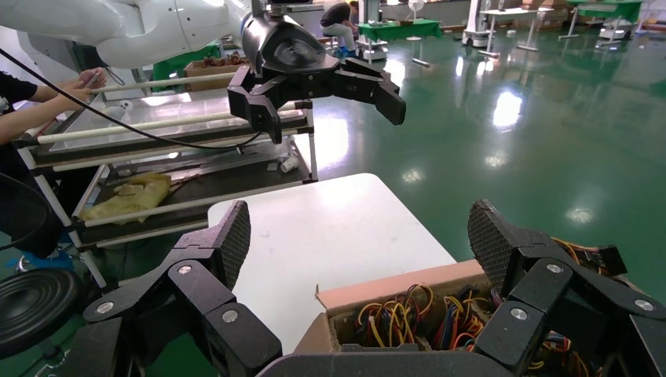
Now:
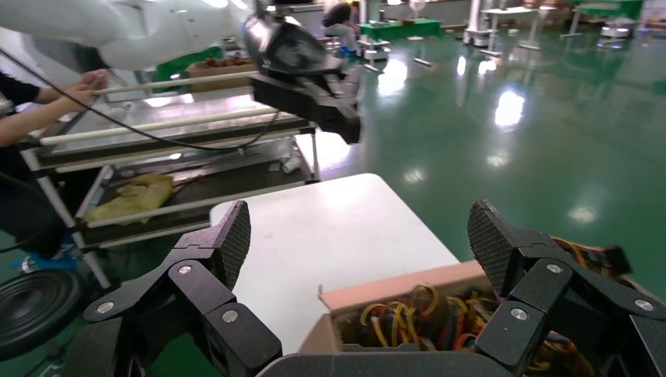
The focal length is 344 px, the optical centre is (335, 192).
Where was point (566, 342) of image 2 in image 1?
[562, 341]
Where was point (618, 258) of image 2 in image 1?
[612, 258]
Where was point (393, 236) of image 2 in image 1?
[391, 235]
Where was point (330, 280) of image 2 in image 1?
[327, 280]
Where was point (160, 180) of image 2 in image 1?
[157, 179]
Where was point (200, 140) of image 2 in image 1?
[198, 139]
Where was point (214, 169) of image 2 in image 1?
[211, 168]
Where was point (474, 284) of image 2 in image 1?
[471, 284]
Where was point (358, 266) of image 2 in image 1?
[355, 266]
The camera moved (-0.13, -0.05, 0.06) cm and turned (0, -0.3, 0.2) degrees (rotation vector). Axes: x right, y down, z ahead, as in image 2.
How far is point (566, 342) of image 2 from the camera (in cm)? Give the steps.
Same point in image 1: (562, 341)
Lens distortion: small
With the camera's turn undone = (562, 341) rotated by (0, 0.3, -0.2) degrees = (565, 341)
Parallax in x = 565 − 566 = -1 px, too small to triangulate
Depth ≈ 37.4 cm
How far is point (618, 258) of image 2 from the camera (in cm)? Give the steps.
Same point in image 1: (612, 258)
Lens distortion: small
With the camera's turn undone = (612, 258) rotated by (0, 0.3, -0.2) degrees = (615, 257)
Parallax in x = 615 − 618 = -3 px, too small to triangulate
Depth ≈ 43.8 cm
